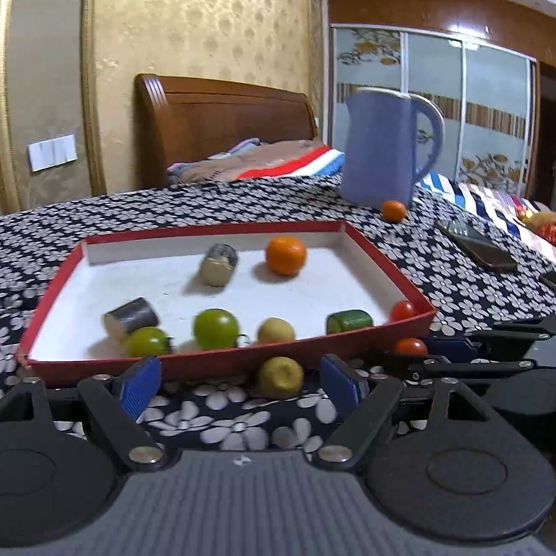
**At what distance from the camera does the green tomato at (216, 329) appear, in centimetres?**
Around 22.7 centimetres.

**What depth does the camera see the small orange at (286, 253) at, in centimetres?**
Around 32.1 centimetres.

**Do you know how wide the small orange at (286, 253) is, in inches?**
Around 1.6 inches.

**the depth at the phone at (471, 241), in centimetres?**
Around 41.8 centimetres.

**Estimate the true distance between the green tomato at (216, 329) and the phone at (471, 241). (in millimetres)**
Around 440 millimetres.

